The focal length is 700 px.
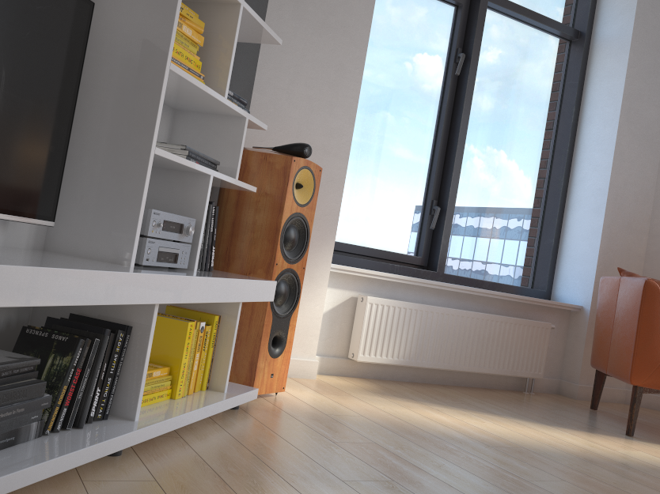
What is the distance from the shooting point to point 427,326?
158 inches

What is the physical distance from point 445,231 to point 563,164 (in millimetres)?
1124

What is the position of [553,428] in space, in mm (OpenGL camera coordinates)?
(1067, -868, -3392)

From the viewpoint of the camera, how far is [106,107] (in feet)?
6.70

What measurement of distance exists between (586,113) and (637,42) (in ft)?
1.79

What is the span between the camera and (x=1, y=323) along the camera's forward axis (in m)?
1.95

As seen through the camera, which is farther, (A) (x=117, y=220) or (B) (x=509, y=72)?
(B) (x=509, y=72)

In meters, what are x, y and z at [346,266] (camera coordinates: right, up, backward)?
(0.09, -0.11, -3.76)

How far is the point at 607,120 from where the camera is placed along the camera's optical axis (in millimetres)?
4693

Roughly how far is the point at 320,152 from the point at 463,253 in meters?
1.52

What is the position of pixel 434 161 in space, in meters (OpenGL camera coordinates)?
(0.67, 0.54, -4.47)

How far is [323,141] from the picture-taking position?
3.57m

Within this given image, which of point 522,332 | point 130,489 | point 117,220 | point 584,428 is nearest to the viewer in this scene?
point 130,489

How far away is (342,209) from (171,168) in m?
1.91

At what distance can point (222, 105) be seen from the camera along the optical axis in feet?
7.95

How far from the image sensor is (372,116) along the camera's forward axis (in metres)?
4.25

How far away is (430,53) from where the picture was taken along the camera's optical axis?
4.42 metres

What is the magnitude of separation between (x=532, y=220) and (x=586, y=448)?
85.4 inches

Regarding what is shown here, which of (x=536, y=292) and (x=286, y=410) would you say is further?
(x=536, y=292)

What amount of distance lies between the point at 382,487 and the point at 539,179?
11.2ft

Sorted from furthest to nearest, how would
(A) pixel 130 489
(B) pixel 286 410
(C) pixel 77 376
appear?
(B) pixel 286 410 → (C) pixel 77 376 → (A) pixel 130 489

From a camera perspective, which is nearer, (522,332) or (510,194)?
(522,332)

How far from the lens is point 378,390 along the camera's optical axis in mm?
3633
